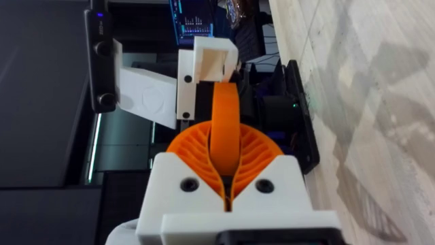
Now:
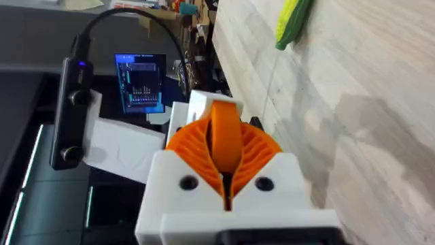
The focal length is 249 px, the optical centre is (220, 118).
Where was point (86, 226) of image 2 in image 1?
[152, 142]
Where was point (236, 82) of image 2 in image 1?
[280, 18]
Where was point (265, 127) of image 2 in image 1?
[301, 72]
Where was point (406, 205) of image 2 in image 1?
[420, 177]
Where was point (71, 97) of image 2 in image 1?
[95, 48]
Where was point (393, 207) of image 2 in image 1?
[407, 177]
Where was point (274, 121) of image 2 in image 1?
[311, 67]
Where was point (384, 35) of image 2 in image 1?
out of view
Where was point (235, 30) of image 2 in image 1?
out of view
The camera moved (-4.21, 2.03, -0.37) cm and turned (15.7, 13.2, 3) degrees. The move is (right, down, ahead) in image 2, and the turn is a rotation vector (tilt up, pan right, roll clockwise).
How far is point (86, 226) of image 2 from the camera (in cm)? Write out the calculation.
In image 1: (152, 142)
Lens distortion: small
With the camera's turn undone = (152, 142) rotated by (-15.7, -13.2, -3) degrees = (80, 227)
Parallax in x = 80 - 86 = -6 px, too small to triangulate
Depth by eye ≈ 192.1 cm
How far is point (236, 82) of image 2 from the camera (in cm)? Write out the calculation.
In image 1: (280, 18)
Lens distortion: small
With the camera's turn undone = (280, 18) rotated by (-15.7, -13.2, -3) degrees = (216, 91)
Parallax in x = 216 - 236 = -20 px
Pixels from centre = 216 - 220 = -4 px
Depth = (focal length * move right - pixels from centre * move ahead) / parallax = (249 * (-4.21) - (-4) * (-0.37)) / (-20) = (-1048.29 - 1.48) / (-20) = -1049.77 / (-20) = 52.5 cm
